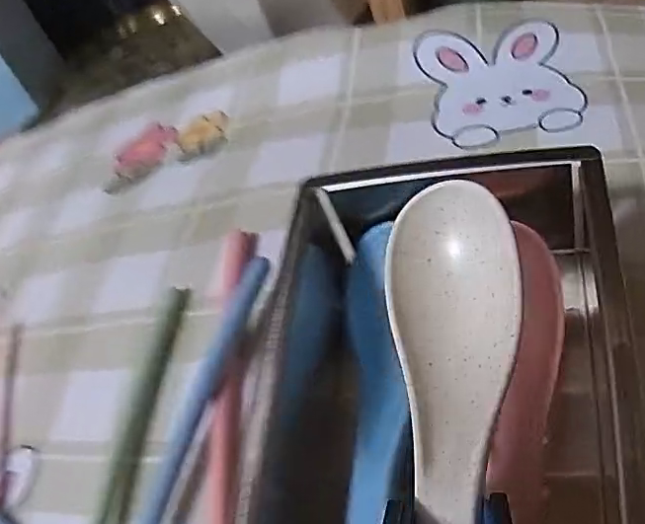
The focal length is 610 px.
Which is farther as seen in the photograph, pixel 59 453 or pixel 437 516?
pixel 59 453

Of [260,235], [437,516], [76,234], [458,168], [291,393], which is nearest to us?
[437,516]

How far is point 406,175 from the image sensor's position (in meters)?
0.190

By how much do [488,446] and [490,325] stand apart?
1.12 inches

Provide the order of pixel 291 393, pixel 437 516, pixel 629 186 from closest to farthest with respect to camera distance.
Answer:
pixel 437 516 → pixel 291 393 → pixel 629 186

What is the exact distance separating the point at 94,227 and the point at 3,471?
0.134m

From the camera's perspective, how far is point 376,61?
0.308m

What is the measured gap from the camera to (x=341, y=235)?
205 millimetres

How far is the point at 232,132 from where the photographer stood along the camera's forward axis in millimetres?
317

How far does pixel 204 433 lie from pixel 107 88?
1.316 ft

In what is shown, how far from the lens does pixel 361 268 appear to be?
0.196 metres

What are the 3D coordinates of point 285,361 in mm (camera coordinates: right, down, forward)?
(-10, 26, 161)

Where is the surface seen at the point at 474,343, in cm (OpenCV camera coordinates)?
(3.4, 1.8, 13.2)

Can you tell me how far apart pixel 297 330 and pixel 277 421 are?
28 mm

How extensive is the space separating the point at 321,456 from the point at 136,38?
1.710 ft

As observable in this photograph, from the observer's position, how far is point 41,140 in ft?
1.388

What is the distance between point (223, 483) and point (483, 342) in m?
0.100

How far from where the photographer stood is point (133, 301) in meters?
0.259

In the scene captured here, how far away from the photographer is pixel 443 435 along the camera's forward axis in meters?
0.123

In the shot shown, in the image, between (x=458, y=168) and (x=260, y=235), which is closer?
(x=458, y=168)

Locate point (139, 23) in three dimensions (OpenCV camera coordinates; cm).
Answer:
(-19.7, -25.2, 58.5)

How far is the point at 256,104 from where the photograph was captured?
326mm

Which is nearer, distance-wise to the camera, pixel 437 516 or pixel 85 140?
pixel 437 516
